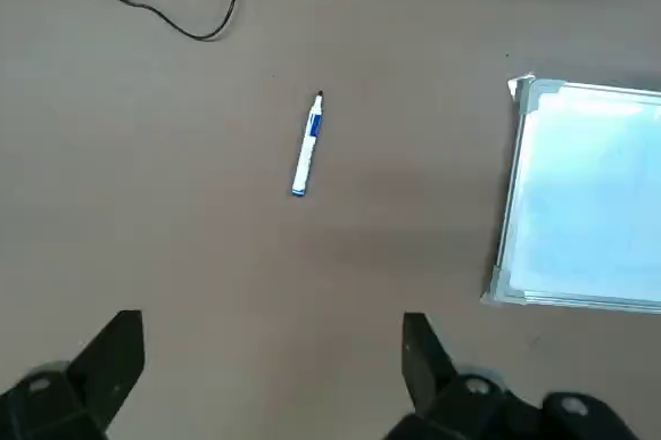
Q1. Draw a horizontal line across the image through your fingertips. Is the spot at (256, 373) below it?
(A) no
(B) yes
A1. B

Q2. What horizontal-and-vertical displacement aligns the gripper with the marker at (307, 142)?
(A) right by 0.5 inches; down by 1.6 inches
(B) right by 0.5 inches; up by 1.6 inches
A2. B

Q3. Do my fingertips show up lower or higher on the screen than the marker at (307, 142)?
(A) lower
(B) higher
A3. A

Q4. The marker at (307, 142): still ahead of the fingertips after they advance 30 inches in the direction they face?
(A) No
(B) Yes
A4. A

